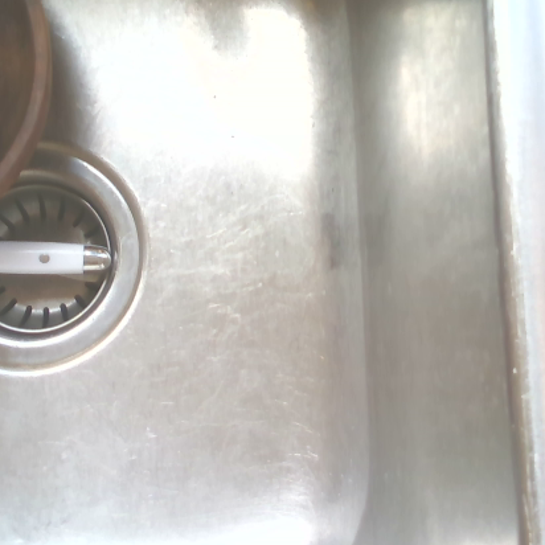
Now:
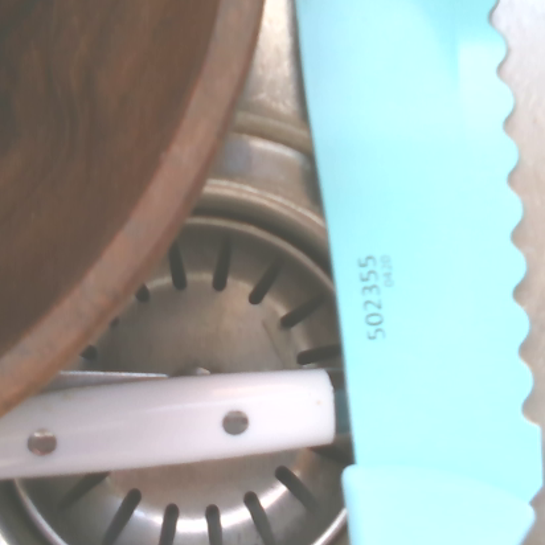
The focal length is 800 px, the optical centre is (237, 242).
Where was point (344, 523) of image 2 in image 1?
[91, 303]
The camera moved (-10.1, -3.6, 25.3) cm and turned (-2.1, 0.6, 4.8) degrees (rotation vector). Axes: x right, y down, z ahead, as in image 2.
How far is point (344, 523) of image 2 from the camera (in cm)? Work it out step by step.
Same point in image 1: (91, 303)
Lens distortion: small
Without the rotation = (91, 303) rotated by (2.1, -0.6, -4.8) degrees = (87, 286)
Disparity in x = 87 - 344 = -257 px
Pixels from centre = 87 - 237 = -150 px
Depth = (focal length * move right - pixels from centre * move ahead) / disparity = (800 * (-10.1) - (-150) * 25.3) / (-257) = (-8080 - (-3795)) / (-257) = -4285 / (-257) = 16.7 cm
